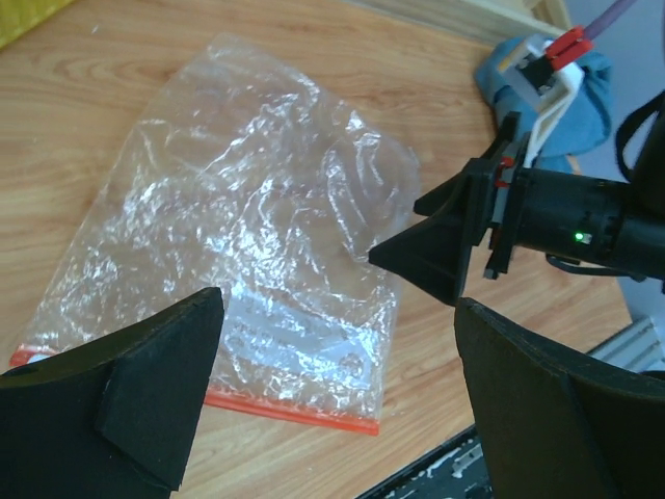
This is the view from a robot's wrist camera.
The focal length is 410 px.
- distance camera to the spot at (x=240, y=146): 0.350 m
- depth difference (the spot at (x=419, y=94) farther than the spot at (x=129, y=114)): 0.188 m
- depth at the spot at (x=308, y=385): 0.331 m
